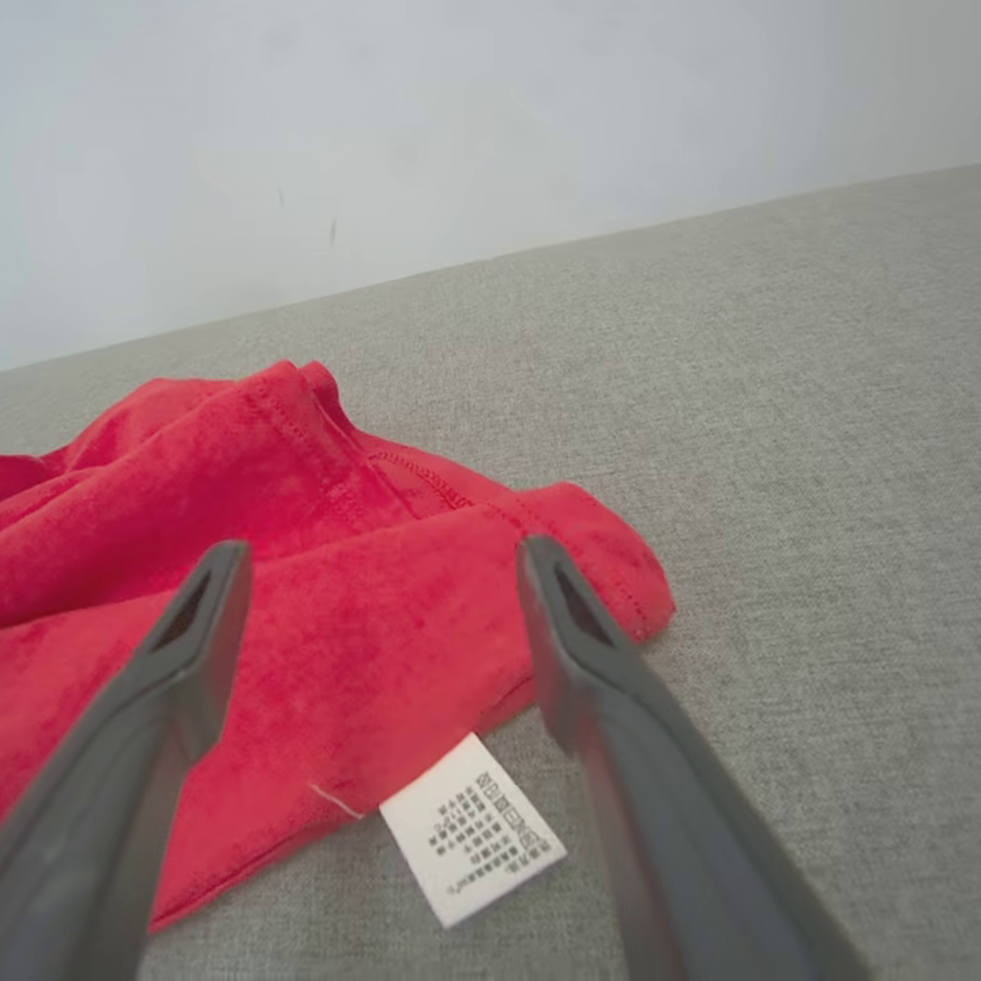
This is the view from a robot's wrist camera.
What's the actual width across the white tag? No need to be exact.
=> ~3 cm
At what distance from the camera does the white tag appear? No need to be exact.
=> ~14 cm
